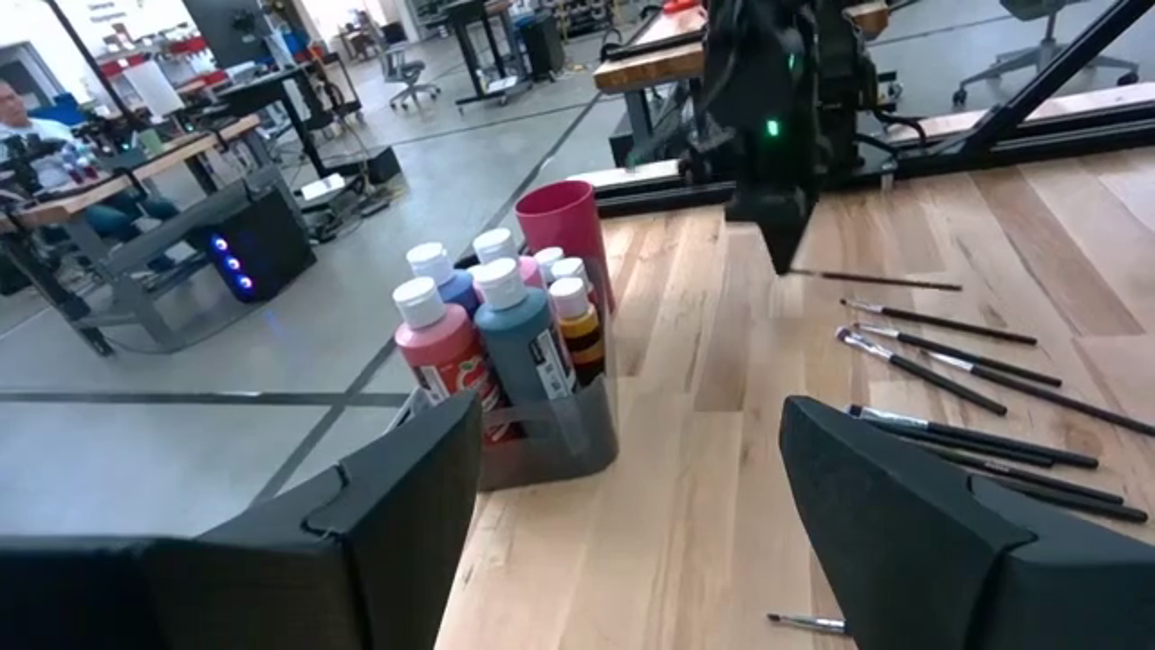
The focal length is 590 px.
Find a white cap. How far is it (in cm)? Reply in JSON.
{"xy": [415, 297], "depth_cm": 36.4}
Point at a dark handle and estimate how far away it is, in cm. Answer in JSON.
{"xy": [957, 389], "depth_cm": 39.6}
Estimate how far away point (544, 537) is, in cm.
39.4
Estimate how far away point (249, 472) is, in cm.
201.0
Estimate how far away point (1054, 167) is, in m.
0.602
